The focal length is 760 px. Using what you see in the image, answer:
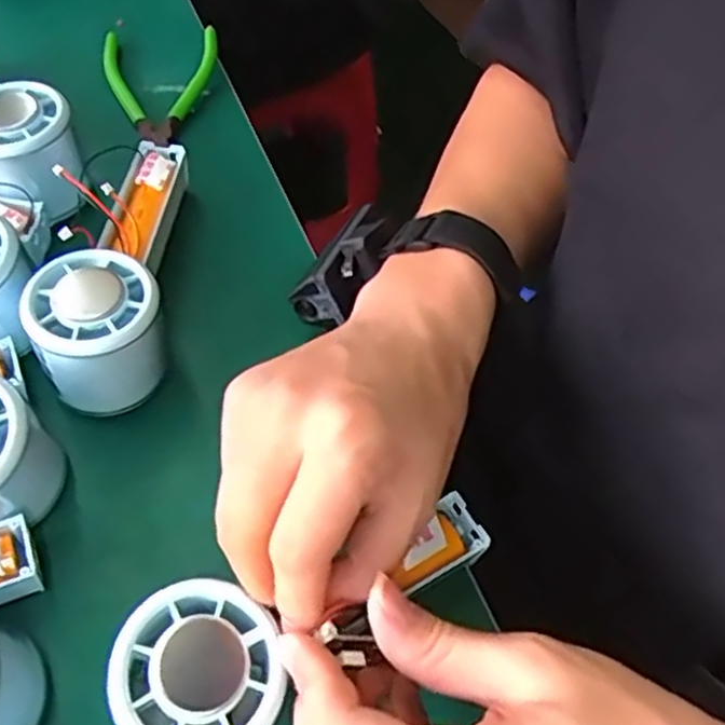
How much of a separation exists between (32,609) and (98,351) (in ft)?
0.357

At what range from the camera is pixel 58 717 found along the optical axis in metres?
0.306

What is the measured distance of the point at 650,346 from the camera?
0.277 metres

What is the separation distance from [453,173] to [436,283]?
100mm

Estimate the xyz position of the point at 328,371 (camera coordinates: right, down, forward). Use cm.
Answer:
(-1.2, 0.3, 26.6)

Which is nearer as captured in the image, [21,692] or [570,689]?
[570,689]

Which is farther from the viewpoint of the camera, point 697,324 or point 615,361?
point 615,361

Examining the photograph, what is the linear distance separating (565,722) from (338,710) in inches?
2.51

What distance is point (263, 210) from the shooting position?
449mm

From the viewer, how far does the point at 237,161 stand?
1.460ft

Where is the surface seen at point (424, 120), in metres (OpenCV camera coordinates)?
(0.095, -0.373, 1.140)

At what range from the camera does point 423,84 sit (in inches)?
43.68

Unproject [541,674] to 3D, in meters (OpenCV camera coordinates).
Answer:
(0.053, 0.092, 0.239)

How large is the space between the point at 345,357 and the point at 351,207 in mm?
931

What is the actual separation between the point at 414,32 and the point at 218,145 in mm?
715

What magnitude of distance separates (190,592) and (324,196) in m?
0.912

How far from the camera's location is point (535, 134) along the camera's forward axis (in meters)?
0.377

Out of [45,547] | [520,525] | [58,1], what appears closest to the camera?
[45,547]

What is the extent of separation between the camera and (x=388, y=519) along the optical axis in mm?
273

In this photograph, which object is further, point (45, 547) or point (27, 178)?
point (27, 178)

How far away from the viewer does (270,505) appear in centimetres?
25.1

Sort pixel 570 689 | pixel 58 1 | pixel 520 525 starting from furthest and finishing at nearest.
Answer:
pixel 58 1
pixel 520 525
pixel 570 689

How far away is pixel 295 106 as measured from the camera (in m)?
0.978
